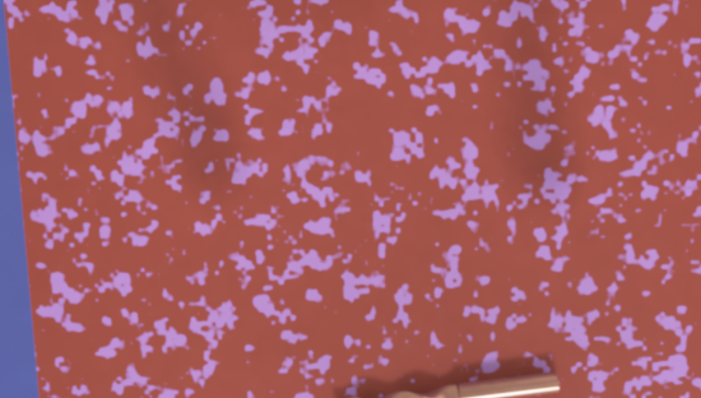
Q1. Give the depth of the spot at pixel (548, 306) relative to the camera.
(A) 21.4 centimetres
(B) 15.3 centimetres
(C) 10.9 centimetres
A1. (A)

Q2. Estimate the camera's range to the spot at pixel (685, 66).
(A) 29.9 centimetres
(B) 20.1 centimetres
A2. (B)

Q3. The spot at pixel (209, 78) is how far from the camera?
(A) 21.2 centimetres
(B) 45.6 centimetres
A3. (A)

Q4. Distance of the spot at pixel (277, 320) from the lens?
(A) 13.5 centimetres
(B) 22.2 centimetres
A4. (B)

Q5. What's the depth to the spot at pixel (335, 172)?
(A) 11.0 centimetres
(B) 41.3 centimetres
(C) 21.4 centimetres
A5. (C)

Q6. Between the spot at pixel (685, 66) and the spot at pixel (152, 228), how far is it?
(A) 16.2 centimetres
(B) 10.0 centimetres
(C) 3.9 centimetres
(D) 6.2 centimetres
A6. (A)

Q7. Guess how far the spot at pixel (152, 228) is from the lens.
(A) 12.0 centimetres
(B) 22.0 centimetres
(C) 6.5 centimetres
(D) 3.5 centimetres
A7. (B)

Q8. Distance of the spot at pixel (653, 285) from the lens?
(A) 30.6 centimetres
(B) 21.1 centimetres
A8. (B)

